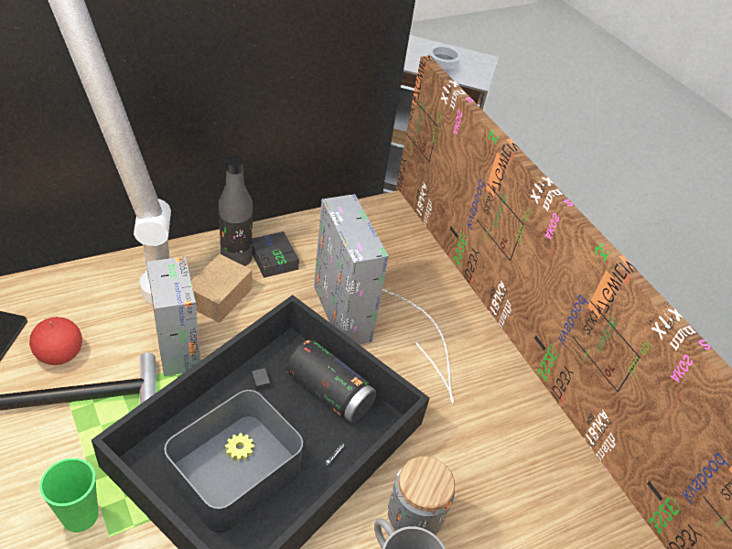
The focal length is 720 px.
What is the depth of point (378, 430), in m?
1.150
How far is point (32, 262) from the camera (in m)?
1.414
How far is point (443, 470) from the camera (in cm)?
100.1
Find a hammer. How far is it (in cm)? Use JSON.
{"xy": [90, 390], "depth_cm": 111.6}
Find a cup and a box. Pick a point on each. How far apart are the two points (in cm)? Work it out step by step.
Cup: at (69, 489), depth ≈ 98.7 cm
Box: at (274, 254), depth ≈ 136.6 cm
Difference in the image plane ≈ 40.8 cm
Depth difference = 136.6 - 98.7 = 37.9 cm
Total distance = √(difference in the image plane² + depth difference²) = √(40.8² + 37.9²) = 55.7 cm
